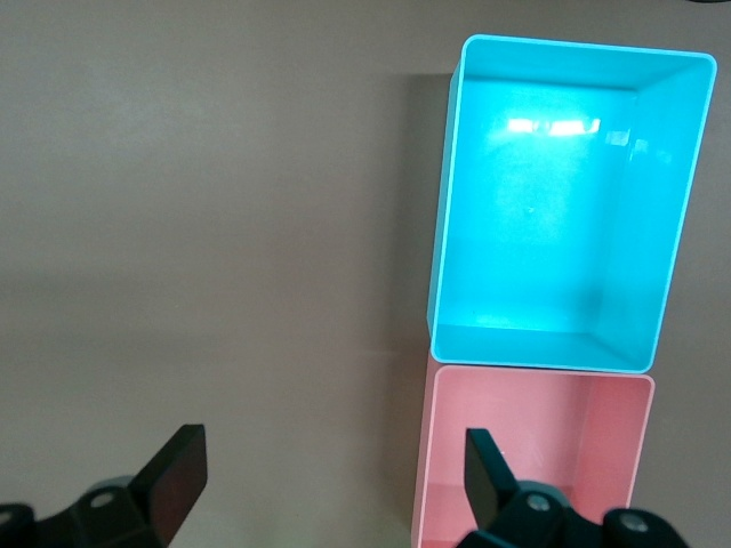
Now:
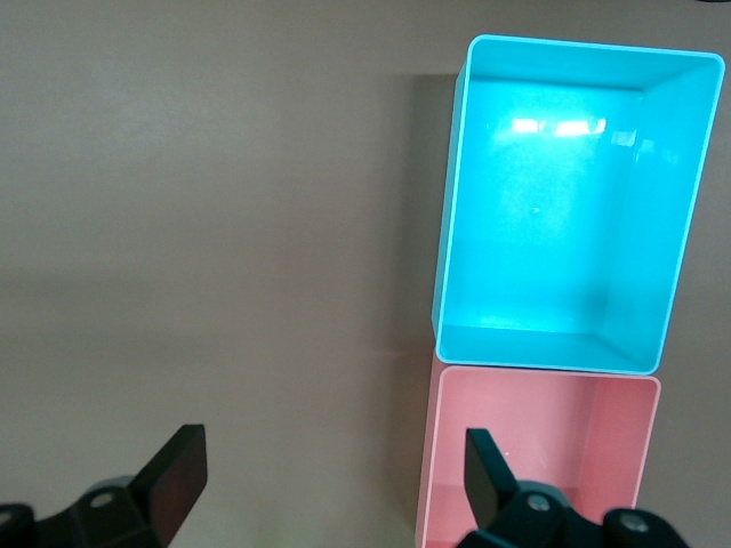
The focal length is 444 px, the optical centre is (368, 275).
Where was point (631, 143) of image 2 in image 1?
[624, 142]
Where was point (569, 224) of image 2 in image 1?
[563, 223]
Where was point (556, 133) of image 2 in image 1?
[551, 132]
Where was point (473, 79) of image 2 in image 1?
[467, 79]
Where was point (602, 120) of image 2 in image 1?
[596, 120]
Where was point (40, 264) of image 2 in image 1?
[34, 264]
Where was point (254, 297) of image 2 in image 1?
[249, 297]
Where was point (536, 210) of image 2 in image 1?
[530, 209]
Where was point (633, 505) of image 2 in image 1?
[628, 503]
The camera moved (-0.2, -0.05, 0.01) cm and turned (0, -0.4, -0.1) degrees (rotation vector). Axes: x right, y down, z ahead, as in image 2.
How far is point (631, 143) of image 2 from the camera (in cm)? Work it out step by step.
Match in image 1: (624, 142)
Lens distortion: small
Corrected for the turn = (624, 142) rotated by (0, 0.4, 0.1) degrees = (628, 142)
Shift in x = 628 - 631 = -3 px, too small to triangulate
Depth by eye: about 51.4 cm
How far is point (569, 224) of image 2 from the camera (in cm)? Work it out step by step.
Match in image 1: (563, 223)
Lens distortion: small
Corrected for the turn = (563, 223) rotated by (0, 0.4, 0.1) degrees = (567, 223)
Shift in x = 567 - 569 = -2 px, too small to triangulate
Depth by eye: about 53.3 cm
